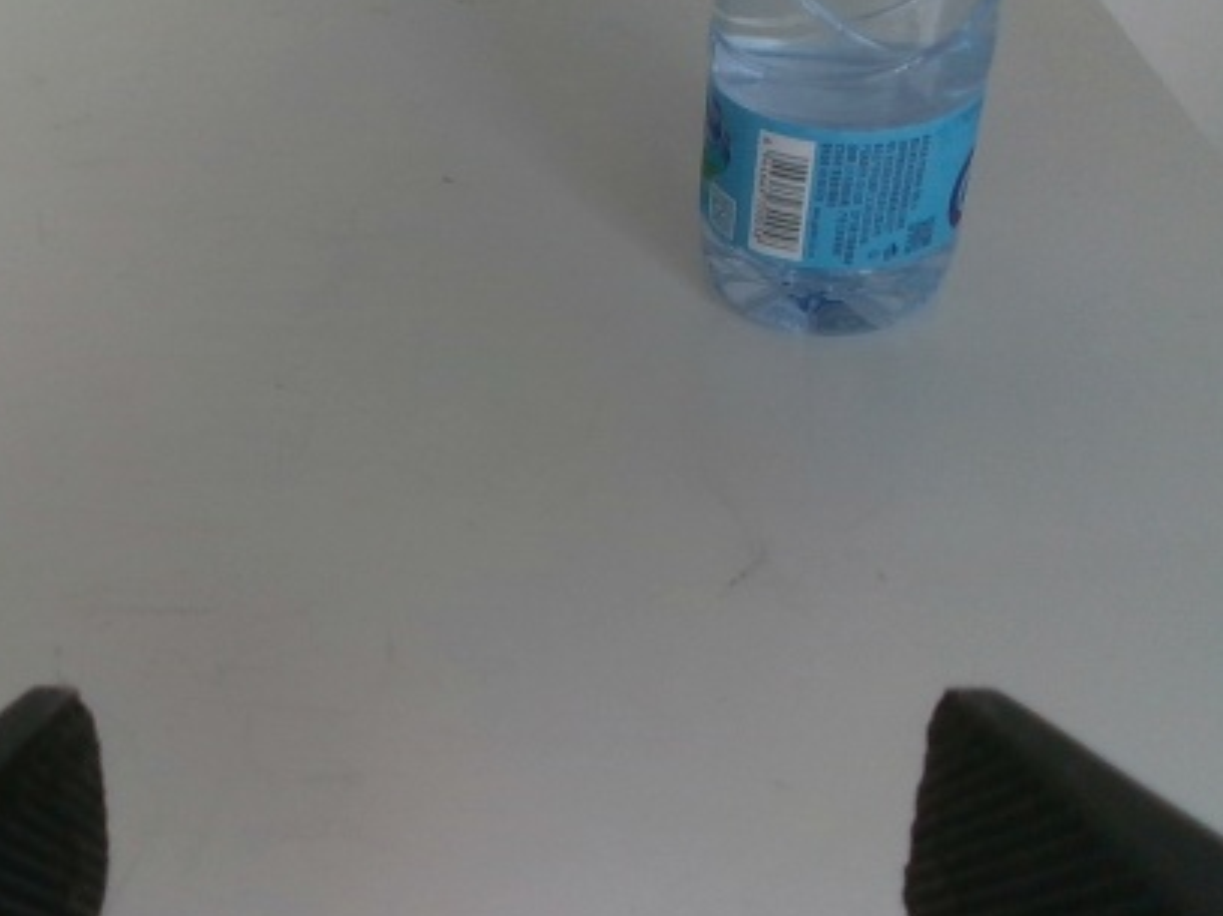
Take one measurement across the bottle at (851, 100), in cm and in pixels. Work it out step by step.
Actual size ≈ 5.9 cm
Endpoints: (711, 91), (978, 110)
Apparent size = √((978 - 711)² + (110 - 91)²) = 268 px
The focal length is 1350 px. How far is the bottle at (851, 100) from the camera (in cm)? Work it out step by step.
Distance from the camera = focal length × actual size / apparent size = 1350 × 5.9 / 268 = 29.7 cm
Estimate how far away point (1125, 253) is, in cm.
37.0
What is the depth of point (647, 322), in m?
0.362
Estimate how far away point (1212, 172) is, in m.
0.398
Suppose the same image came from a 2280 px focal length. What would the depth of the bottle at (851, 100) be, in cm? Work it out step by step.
Distance from the camera = focal length × actual size / apparent size = 2280 × 5.9 / 268 = 50.2 cm
